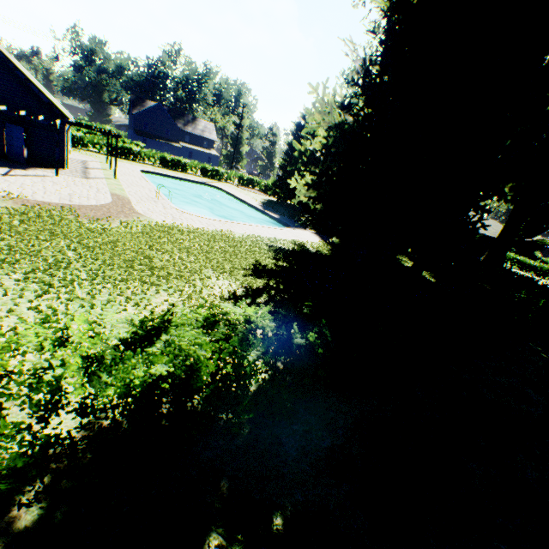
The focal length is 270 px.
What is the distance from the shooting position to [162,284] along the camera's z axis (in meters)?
8.21

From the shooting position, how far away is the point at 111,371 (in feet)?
9.13

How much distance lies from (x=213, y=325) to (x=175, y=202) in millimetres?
34313

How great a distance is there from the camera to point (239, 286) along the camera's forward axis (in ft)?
31.6

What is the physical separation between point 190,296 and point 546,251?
354ft

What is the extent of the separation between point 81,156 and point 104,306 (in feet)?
97.7

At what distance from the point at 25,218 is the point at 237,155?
66.1m

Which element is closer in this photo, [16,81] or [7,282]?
[7,282]

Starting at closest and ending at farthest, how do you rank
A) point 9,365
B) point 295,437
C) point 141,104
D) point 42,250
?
point 9,365 → point 295,437 → point 42,250 → point 141,104

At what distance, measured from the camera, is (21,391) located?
4.12 metres

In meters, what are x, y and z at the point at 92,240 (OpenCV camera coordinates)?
(-6.37, -1.18, 9.59)

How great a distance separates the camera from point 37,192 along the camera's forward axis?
1326cm

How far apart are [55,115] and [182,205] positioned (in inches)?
615

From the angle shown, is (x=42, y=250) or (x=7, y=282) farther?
(x=42, y=250)

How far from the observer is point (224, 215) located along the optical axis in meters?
33.8

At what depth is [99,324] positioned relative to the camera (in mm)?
5855

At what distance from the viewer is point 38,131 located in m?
18.3

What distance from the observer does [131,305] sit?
679 cm

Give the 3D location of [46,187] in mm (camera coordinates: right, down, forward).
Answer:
(-12030, -4599, 14500)

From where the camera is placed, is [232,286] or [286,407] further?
[232,286]

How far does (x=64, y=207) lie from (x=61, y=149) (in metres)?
10.8

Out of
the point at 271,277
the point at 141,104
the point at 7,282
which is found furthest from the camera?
the point at 141,104

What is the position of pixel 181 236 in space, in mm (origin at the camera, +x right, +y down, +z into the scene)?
(-4352, -1785, 12836)
